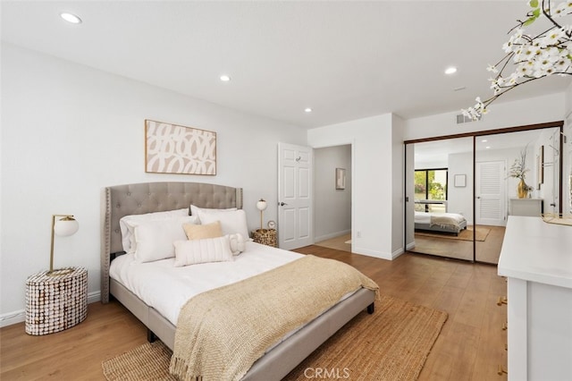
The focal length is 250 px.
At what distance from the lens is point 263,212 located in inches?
176

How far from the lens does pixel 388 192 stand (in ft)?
14.0

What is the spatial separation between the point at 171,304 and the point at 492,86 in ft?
6.94

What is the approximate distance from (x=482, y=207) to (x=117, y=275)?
5.24 meters

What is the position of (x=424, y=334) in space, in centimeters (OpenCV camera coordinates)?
(117, 121, 211)

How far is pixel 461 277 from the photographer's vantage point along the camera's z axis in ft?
11.2

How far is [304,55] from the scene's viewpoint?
2410mm

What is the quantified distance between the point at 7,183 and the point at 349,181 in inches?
246

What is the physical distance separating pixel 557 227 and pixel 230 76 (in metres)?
3.23

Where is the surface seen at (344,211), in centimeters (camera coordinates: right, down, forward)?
(157, 56, 667)

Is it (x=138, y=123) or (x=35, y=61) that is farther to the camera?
(x=138, y=123)

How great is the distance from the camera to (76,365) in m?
1.75

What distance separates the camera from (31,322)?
6.84 feet

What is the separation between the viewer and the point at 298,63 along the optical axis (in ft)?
8.42

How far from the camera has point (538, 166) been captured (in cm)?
364

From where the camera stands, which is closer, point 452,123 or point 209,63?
point 209,63

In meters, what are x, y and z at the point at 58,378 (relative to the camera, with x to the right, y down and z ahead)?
(-1.49, 1.23, 1.63)

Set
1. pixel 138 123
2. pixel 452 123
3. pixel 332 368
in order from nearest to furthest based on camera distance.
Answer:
1. pixel 332 368
2. pixel 138 123
3. pixel 452 123

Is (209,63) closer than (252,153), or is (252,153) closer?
(209,63)

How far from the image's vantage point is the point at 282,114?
14.5 feet

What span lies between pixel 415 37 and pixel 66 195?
3.61m

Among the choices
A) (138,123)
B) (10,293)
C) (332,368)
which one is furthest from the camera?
(138,123)

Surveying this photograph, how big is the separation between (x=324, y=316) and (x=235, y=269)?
2.80ft
